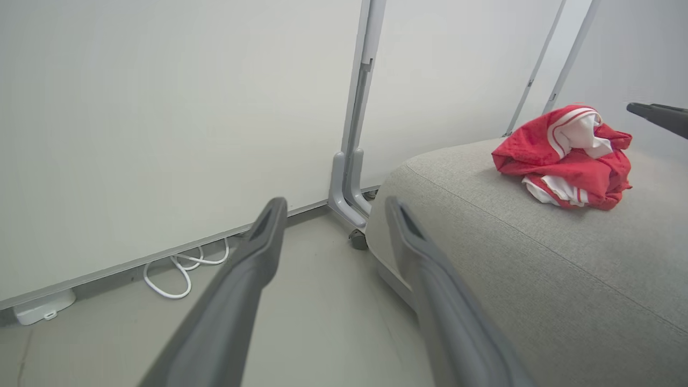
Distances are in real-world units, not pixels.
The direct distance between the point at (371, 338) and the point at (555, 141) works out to 50 cm.
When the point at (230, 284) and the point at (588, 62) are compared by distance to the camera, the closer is the point at (230, 284).
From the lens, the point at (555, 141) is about 40 cm away.
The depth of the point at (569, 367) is 31 cm.
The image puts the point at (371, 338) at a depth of 55 cm.
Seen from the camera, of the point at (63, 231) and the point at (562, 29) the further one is the point at (562, 29).
